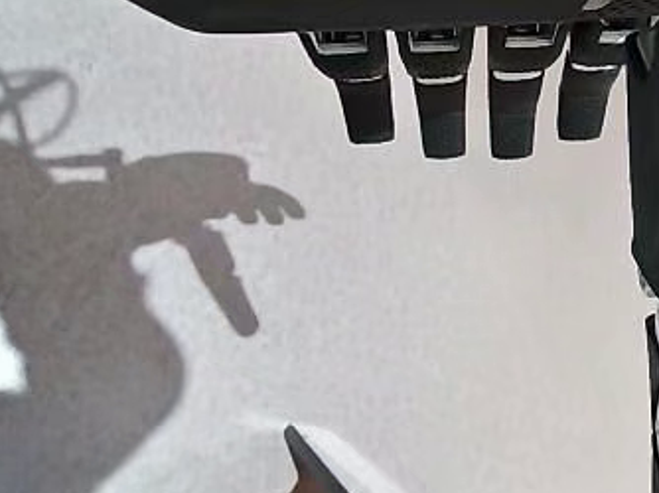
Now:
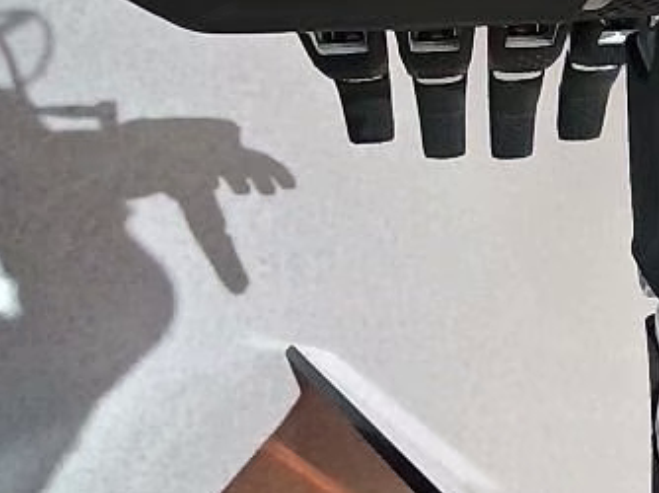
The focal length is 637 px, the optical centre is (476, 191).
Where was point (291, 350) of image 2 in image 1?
[289, 430]
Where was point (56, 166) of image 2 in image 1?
[50, 228]
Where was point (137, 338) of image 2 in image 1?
[124, 415]
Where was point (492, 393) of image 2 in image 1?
[505, 477]
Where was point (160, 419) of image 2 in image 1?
out of view
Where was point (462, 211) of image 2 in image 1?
[475, 279]
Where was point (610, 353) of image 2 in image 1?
[631, 433]
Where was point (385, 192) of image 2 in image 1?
[395, 257]
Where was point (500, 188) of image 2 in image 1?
[514, 254]
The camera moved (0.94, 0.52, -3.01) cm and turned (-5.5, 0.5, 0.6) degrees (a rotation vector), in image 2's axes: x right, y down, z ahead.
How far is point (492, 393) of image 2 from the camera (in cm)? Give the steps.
Match in image 1: (505, 477)
Lens distortion: small
With the camera's turn undone = (505, 477) rotated by (5.5, -0.5, -0.6) degrees = (501, 406)
Disparity in y = 406 - 393 = 13 px
Pixels from centre = 406 - 191 = 215 px
Depth = (focal length * move down - pixels from centre * move ahead) / disparity = (637 * 0.52 - 215 * (-3.01)) / 13 = (331.24 - (-647.15)) / 13 = 978.39 / 13 = 75.3 cm
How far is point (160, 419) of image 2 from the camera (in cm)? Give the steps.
Match in image 1: out of view, so can't triangulate
Estimated depth ~ 52.5 cm
